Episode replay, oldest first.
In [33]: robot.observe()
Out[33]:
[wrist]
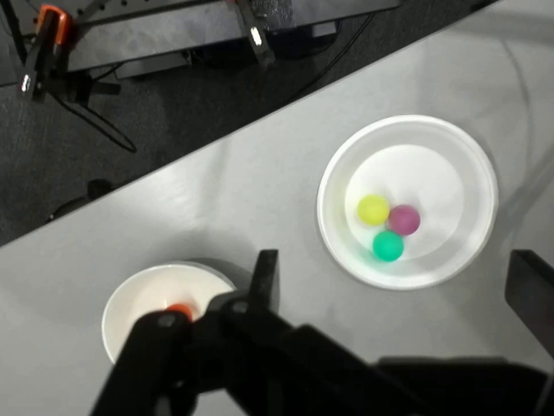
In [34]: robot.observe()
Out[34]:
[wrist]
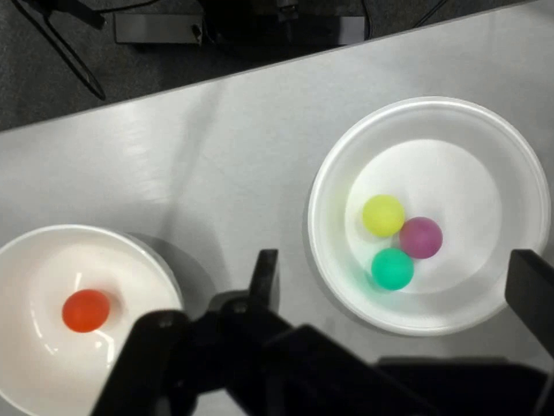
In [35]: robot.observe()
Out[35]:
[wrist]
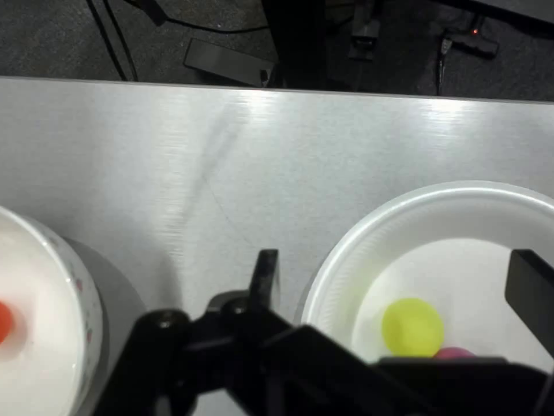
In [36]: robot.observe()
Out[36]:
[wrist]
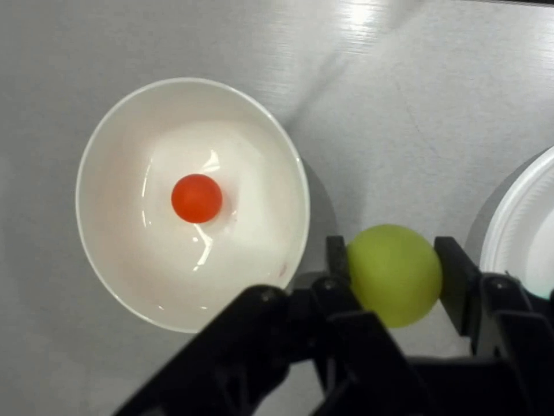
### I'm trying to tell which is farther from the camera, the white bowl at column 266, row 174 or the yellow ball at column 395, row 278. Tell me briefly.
The white bowl, by depth.

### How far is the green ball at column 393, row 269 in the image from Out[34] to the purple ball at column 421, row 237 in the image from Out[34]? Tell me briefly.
39mm

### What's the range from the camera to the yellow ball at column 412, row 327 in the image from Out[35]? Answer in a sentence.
Its depth is about 256mm.

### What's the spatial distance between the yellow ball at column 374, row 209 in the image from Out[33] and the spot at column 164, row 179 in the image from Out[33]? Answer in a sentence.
It's about 266mm.

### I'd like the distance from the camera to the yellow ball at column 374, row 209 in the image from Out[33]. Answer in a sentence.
The yellow ball at column 374, row 209 in the image from Out[33] sits about 507mm away.

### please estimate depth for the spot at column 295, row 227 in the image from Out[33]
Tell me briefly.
Estimated at 554mm.

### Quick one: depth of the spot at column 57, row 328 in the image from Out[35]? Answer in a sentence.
It's 314mm away.

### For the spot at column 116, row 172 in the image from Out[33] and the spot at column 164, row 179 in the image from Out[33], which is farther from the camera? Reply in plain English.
The spot at column 116, row 172 in the image from Out[33], I'd say.

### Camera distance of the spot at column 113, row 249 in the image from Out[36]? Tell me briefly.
337mm from the camera.

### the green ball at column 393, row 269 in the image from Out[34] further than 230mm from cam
yes

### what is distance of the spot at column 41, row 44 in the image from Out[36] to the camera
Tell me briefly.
412mm or so.

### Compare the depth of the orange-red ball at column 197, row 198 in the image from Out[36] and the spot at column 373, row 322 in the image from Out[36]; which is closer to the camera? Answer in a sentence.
The spot at column 373, row 322 in the image from Out[36] is nearer.

